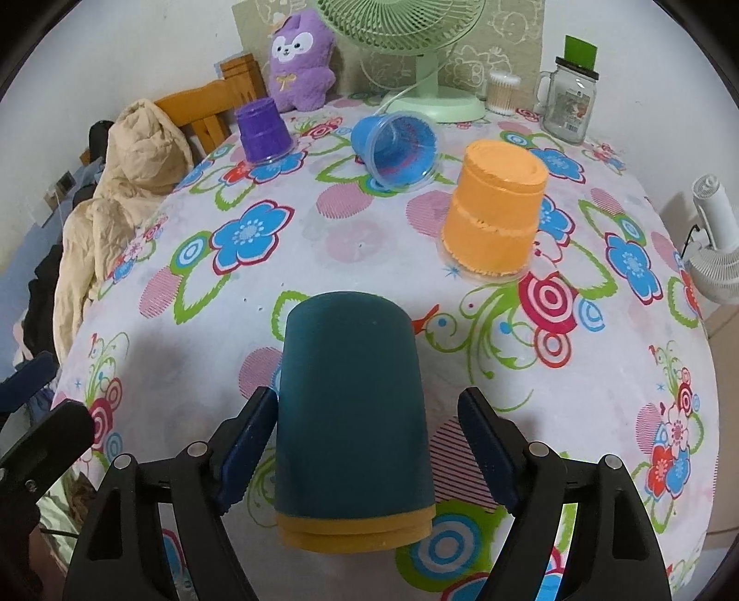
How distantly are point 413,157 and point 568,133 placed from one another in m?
0.292

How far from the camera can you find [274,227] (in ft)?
0.788

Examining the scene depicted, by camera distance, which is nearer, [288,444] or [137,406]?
[288,444]

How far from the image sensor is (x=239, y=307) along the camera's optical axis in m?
0.199

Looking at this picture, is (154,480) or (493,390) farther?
(493,390)

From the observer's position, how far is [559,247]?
7.70 inches

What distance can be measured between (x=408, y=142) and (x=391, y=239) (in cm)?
12.8

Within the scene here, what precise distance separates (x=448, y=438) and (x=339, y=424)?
7.8cm

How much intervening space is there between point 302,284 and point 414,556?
190 millimetres

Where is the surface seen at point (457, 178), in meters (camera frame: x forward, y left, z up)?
(0.251, -0.090, 0.138)

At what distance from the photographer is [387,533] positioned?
7.1 cm

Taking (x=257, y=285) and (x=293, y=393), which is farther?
(x=257, y=285)

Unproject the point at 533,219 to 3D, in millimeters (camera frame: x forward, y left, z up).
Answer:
(144, -101, 59)

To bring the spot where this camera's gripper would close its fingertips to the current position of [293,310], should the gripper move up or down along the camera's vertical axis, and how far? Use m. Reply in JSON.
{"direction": "up", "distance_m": 0.039}

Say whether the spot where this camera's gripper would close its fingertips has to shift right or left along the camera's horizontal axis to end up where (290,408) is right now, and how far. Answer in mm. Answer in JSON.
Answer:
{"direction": "left", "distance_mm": 30}

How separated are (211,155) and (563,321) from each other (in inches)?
20.57

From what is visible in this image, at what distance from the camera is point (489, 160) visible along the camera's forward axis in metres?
0.132

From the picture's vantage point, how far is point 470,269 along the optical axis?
182mm

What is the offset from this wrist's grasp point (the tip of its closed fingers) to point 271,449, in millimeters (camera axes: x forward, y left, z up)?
(17, 57, -41)

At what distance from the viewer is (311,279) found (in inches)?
8.02

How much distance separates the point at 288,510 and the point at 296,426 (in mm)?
31

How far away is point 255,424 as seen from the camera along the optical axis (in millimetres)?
90

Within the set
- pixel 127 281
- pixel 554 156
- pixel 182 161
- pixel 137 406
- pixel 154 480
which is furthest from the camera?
pixel 182 161

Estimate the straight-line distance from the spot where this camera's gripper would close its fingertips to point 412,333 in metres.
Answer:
0.035

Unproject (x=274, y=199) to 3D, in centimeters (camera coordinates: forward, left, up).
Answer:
(26.4, 9.5, 12.0)

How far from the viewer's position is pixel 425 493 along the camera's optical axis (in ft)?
0.282

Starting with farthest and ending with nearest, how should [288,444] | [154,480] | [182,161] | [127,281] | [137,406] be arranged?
[182,161] → [127,281] → [137,406] → [288,444] → [154,480]
